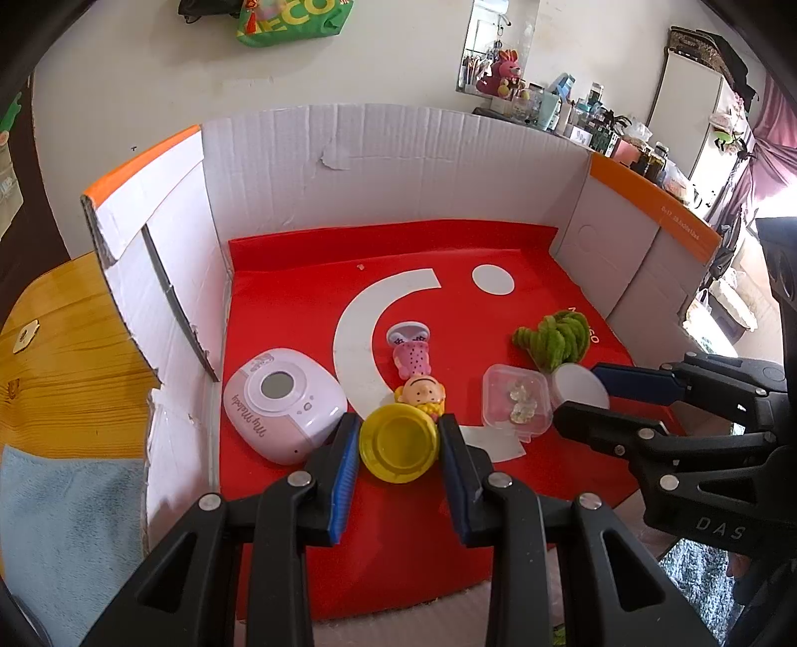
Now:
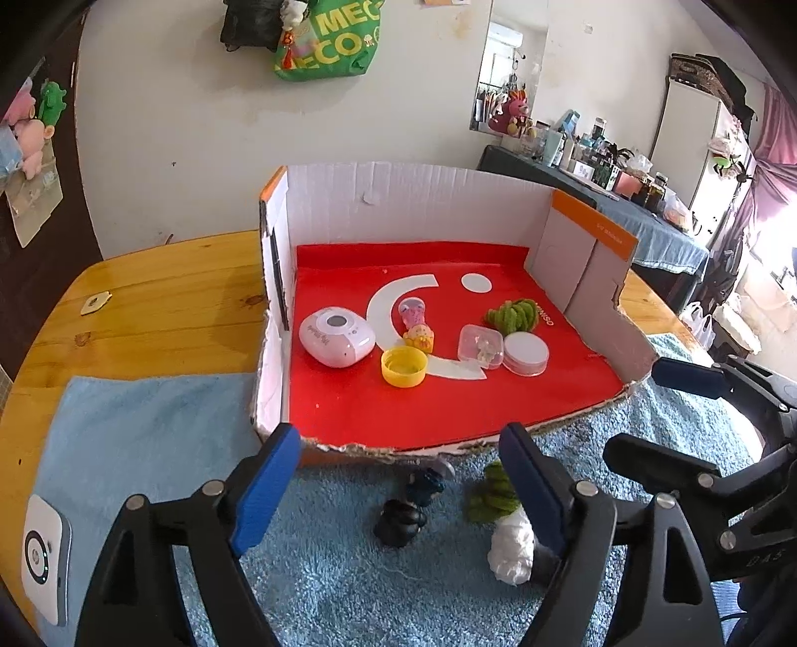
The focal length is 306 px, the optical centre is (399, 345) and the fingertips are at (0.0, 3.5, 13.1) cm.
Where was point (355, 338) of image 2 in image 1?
[310, 419]
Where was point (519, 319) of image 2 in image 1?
[567, 347]
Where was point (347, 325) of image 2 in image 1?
[296, 393]
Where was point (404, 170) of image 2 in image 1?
[386, 112]
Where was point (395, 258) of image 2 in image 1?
[375, 248]
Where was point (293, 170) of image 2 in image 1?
[211, 128]
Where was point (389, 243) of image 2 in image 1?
[366, 225]
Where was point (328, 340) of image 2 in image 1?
[263, 427]
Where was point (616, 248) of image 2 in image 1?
[690, 244]
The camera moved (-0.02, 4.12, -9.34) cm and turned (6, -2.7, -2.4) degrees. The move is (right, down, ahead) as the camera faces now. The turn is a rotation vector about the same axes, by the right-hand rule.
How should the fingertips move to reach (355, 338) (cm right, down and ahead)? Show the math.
Same point in image 1: (310, 419)
Lens distortion: small
Corrected for the turn = (310, 419) rotated by (-6, 2.7, 2.4) degrees = (319, 449)
Disparity in y = 449 − 338 = 111 px
Pixels from centre = 449 − 345 = 104 px
Depth = (focal length × move down − pixels from centre × move ahead) / disparity = (306 × 4.12 − 104 × (-9.34)) / 111 = (1260.72 − (-971.36)) / 111 = 2232.08 / 111 = 20.1 cm
Right of the camera = (x − centre x) × depth / focal length = (355 − 399) × 20.1 / 306 = -2.9 cm
Down from the camera = (y − centre y) × depth / focal length = (338 − 345) × 20.1 / 306 = -0.5 cm
Offset = (right, down, depth) − fingertips = (-2.9, -0.5, 20.1) − (0.0, 3.5, 13.1) = (-2.9, -4.0, 7.0) cm
Would closing now pinch that exact spot? no
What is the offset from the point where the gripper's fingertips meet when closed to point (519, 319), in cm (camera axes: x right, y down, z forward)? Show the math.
Same point in image 1: (567, 347)
Lens distortion: too large to triangulate
Depth ≈ 23.5 cm
Right of the camera ≈ 9.8 cm
Down from the camera ≈ -2.1 cm
Offset = (right, down, depth) − fingertips = (9.8, -2.1, 23.5) − (0.0, 3.5, 13.1) = (9.8, -5.6, 10.4) cm
Would closing now pinch that exact spot? no
